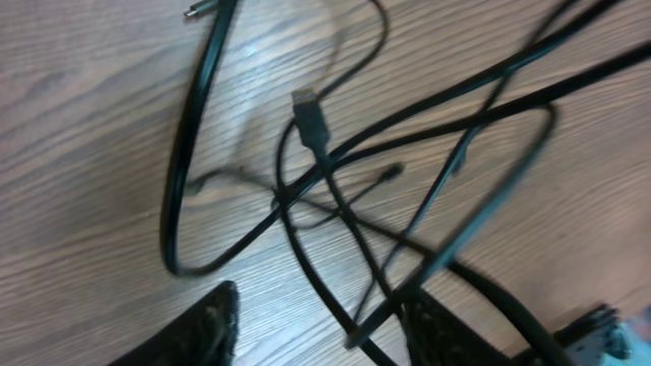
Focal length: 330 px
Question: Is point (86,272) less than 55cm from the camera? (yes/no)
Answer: yes

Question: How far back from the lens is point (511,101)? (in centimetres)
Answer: 37.9cm

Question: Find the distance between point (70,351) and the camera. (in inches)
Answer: 11.0in

